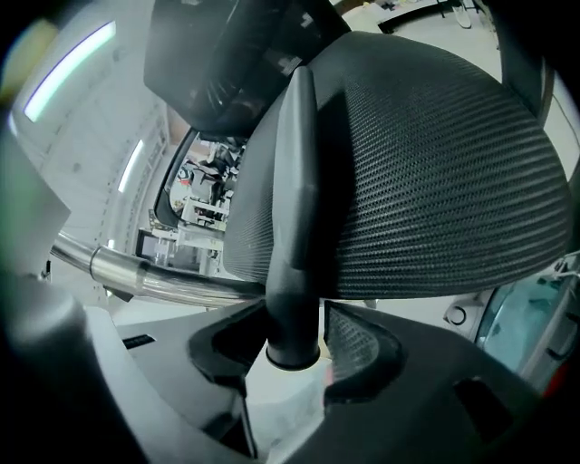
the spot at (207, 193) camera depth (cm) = 208
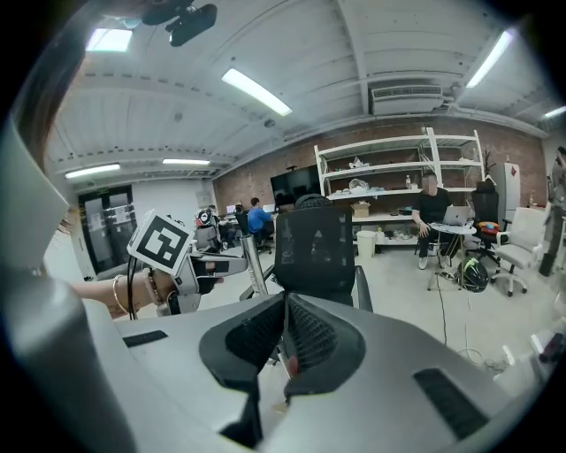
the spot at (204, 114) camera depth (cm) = 183
